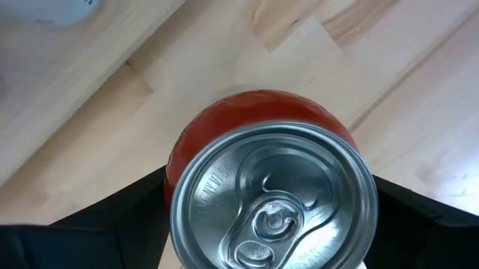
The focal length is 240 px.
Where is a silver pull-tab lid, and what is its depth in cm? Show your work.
Location: (271, 196)
Edges: (174, 194), (376, 194)
Size in pixels = 376 - 174 = 202 px
Real size ~ 6.3 cm
Depth = focal length * real size / size in pixels = 240 * 6.3 / 202 = 7.5 cm
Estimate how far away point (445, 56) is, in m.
0.234
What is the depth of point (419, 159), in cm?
24.7
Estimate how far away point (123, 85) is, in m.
0.206
